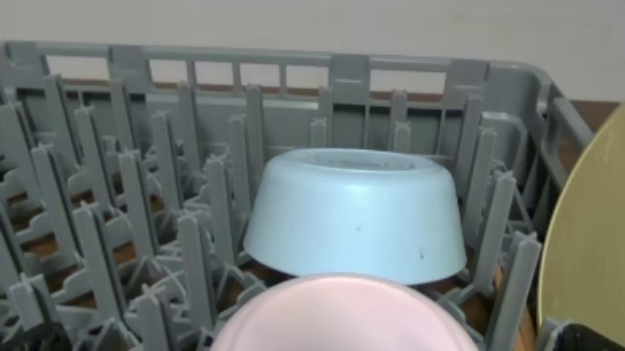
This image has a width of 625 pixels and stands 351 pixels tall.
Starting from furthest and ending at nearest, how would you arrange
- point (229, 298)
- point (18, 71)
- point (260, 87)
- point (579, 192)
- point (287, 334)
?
point (18, 71) → point (260, 87) → point (229, 298) → point (579, 192) → point (287, 334)

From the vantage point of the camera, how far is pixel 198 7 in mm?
582

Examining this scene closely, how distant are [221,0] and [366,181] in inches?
16.18

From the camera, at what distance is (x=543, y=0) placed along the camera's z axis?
0.54 m

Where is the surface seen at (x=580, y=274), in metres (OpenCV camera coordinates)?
(0.124, 0.046, 0.243)

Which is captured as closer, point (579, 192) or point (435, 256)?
point (435, 256)

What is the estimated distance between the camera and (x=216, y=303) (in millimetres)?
307

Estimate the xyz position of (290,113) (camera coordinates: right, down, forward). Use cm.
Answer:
(-1.9, -5.3, 44.4)

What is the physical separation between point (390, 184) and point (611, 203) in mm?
100

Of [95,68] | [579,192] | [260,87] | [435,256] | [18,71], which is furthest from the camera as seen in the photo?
[95,68]

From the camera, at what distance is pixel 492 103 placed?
424 millimetres

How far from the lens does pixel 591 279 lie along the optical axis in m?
0.23

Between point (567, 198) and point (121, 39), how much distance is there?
0.52 meters

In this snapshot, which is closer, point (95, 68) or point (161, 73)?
point (161, 73)

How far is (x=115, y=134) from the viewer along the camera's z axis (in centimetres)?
45.9

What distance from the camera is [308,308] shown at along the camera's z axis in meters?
0.20

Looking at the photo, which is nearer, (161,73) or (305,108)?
(305,108)

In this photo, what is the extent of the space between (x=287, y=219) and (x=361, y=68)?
21.7 cm

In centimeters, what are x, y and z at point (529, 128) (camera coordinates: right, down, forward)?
(16.4, -3.6, 39.8)

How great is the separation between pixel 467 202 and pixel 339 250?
0.16 meters

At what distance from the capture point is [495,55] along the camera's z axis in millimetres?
578

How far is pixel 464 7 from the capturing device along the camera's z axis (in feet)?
1.81

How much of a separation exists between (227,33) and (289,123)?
202 mm
